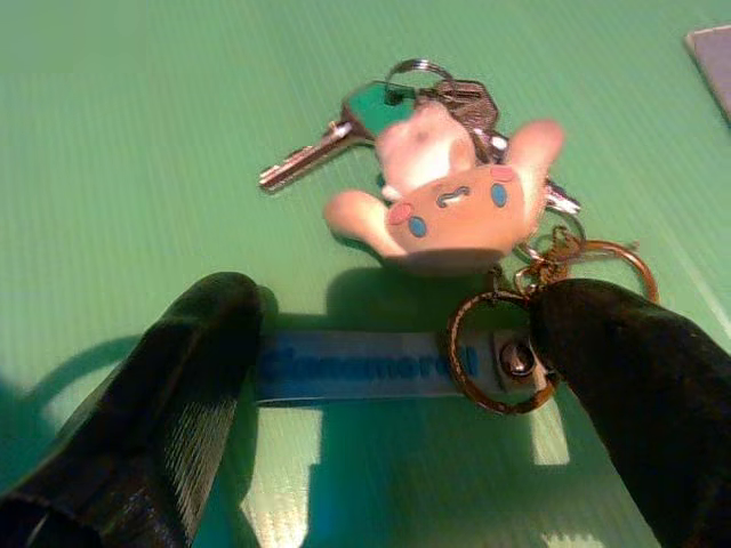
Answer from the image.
Estimate, in the real 3D scene, the distance from point (412, 400) to point (9, 170).
Answer: 12.3 centimetres
Give the pixel coordinates of any keys. It may not be in the frame, in which case answer 'none'.
Answer: (434, 171)
How far into the scene is point (224, 123), counting from the camera?
Answer: 13.1 centimetres
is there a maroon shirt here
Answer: no
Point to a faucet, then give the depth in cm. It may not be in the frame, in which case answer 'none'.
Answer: none
